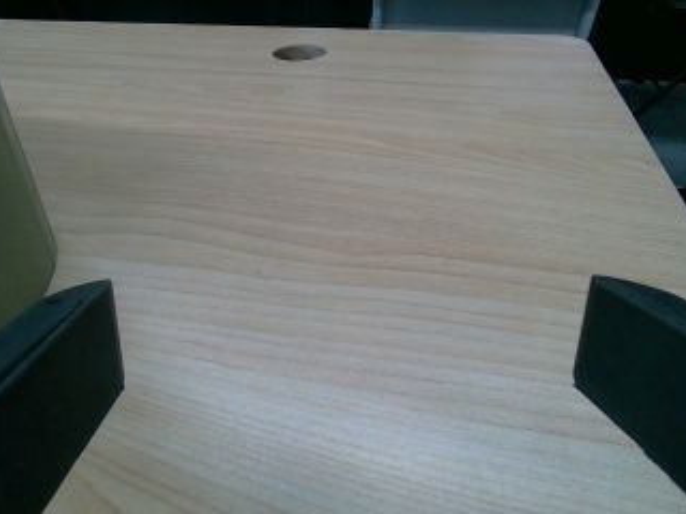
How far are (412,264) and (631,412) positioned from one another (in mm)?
119

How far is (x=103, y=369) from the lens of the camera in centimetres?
7.7

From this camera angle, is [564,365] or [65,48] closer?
[564,365]

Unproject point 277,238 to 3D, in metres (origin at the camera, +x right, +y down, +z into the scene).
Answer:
(-0.030, -0.008, 0.211)

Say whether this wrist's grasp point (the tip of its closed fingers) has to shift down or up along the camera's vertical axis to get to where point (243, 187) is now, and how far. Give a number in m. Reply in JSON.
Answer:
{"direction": "up", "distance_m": 0.044}

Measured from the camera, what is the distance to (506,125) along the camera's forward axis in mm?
301

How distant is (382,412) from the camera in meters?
0.145

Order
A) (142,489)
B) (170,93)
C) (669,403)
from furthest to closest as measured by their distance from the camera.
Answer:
(170,93)
(142,489)
(669,403)

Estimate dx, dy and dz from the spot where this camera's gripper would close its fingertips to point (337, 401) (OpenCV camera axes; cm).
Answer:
(-0.2, 3.9, 3.5)

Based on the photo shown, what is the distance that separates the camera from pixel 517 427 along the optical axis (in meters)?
0.143

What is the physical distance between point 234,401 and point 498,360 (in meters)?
0.089

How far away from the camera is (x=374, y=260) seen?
7.91 inches

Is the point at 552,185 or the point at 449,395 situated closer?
the point at 449,395

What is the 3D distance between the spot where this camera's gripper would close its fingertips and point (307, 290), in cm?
7.5

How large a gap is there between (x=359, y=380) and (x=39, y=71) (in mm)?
419

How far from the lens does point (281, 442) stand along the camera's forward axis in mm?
137

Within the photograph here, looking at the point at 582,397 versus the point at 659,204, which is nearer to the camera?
the point at 582,397

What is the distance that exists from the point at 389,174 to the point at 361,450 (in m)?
0.157

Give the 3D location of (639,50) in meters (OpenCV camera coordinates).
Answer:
(1.177, -0.826, 1.948)

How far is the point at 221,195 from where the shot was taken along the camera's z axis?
23.8 cm

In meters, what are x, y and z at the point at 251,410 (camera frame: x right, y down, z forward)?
(-0.029, 0.048, 0.144)

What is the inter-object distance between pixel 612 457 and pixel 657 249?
0.109 metres

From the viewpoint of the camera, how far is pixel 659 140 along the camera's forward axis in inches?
66.20

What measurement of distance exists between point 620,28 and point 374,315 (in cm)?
223.3

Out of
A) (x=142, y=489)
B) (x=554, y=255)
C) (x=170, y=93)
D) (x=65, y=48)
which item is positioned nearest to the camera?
(x=142, y=489)

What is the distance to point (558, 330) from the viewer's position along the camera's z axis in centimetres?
17.2

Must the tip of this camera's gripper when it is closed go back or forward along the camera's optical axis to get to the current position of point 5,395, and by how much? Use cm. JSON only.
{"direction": "back", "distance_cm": 6.0}
